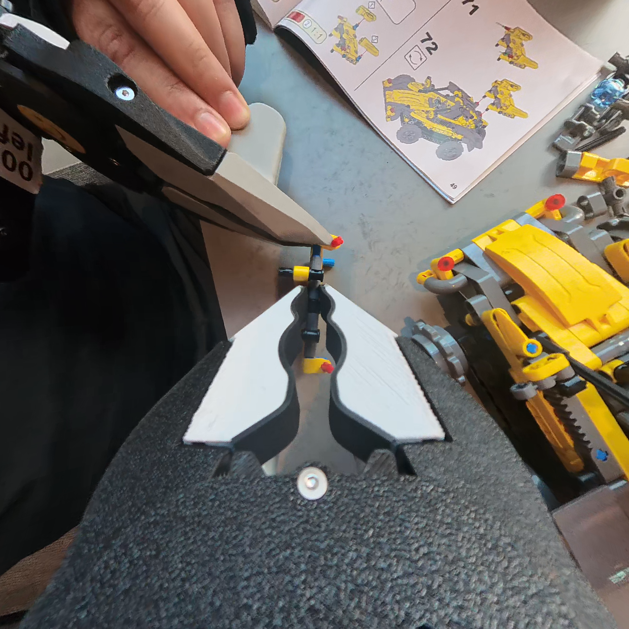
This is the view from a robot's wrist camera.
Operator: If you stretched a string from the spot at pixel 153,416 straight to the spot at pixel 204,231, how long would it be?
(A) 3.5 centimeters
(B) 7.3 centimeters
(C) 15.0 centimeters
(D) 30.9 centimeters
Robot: (C)
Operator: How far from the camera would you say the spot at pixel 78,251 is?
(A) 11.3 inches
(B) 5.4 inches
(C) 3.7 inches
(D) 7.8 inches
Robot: (D)
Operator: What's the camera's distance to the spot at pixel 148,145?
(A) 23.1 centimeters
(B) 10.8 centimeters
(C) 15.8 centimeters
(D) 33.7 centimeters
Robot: (B)
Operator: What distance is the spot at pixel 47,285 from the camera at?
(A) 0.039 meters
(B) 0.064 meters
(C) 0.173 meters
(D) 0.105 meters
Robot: (C)
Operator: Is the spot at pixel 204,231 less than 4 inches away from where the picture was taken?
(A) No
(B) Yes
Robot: (A)
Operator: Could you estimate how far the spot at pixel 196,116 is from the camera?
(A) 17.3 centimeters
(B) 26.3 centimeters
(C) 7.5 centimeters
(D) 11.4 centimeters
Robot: (D)
